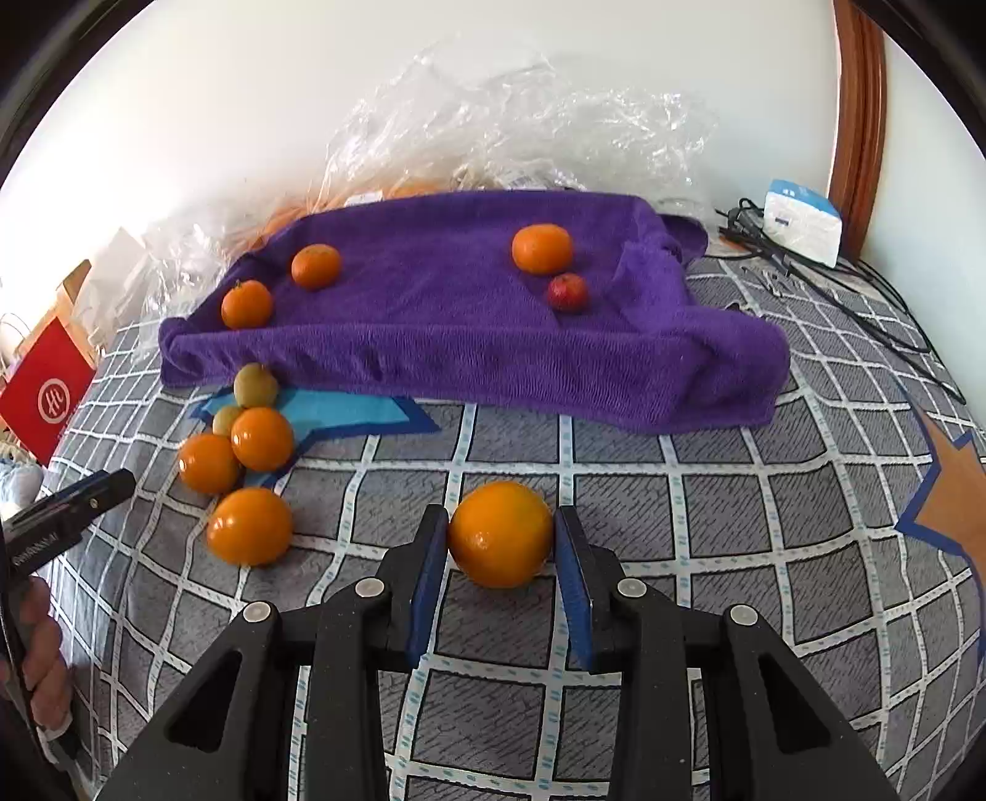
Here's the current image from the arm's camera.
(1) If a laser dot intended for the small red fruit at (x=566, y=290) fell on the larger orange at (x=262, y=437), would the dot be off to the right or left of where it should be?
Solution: left
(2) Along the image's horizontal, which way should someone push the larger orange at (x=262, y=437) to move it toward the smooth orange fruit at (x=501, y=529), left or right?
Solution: right
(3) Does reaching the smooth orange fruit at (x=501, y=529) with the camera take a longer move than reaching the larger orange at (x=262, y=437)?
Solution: no
